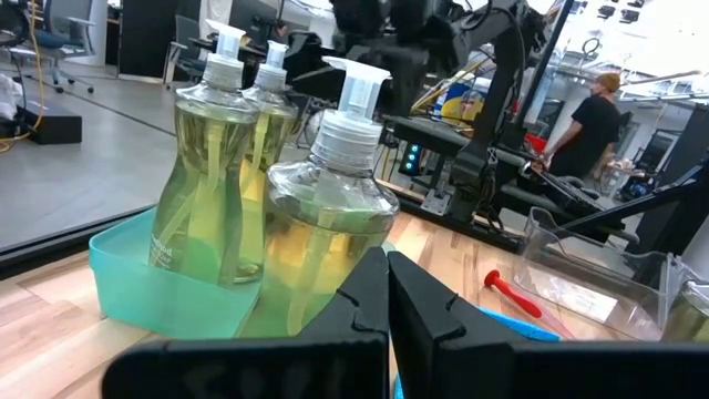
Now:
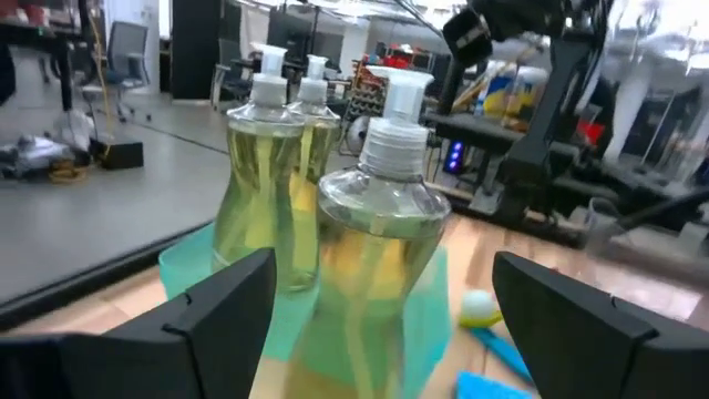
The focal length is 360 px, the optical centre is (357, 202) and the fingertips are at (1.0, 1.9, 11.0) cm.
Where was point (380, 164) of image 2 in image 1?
[332, 157]
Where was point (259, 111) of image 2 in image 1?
[212, 93]
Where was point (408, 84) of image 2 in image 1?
[364, 79]
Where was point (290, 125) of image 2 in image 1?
[245, 111]
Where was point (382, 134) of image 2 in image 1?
[336, 127]
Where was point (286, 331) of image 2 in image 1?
[225, 325]
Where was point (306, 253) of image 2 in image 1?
[253, 244]
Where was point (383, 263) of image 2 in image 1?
[329, 257]
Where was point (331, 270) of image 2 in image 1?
[275, 263]
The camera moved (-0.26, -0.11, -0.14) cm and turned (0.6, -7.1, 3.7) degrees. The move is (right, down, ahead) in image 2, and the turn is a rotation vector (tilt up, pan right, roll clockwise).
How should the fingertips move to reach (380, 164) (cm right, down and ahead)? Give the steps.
In image 1: (332, 157)
Lens distortion: small
Without the rotation = (332, 157) rotated by (-0.6, 7.1, -3.7) degrees = (374, 161)
Shift in x = 374 - 380 = -6 px, too small to triangulate
Depth ~ 15.2 cm
Right of the camera = (x - centre x) * depth / focal length = (380 - 357) * 15.2 / 360 = 1.0 cm
Down from the camera = (y - centre y) * depth / focal length = (164 - 202) * 15.2 / 360 = -1.6 cm
Offset = (right, down, depth) - fingertips = (1.0, -1.6, 15.2) - (1.0, 1.9, 11.0) = (0.0, -3.5, 4.2) cm
Between the fingers? no
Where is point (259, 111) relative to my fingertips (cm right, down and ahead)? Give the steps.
In image 1: (212, 93)
Lens distortion: small
Without the rotation = (212, 93) rotated by (-0.6, 7.1, -3.7) degrees = (256, 109)
Shift in x = 256 - 259 = -3 px, too small to triangulate
Depth ~ 27.4 cm
Right of the camera = (x - centre x) * depth / focal length = (259 - 357) * 27.4 / 360 = -7.5 cm
Down from the camera = (y - centre y) * depth / focal length = (111 - 202) * 27.4 / 360 = -6.9 cm
Offset = (right, down, depth) - fingertips = (-7.5, -6.9, 27.4) - (1.0, 1.9, 11.0) = (-8.5, -8.8, 16.4) cm
Between the fingers? no
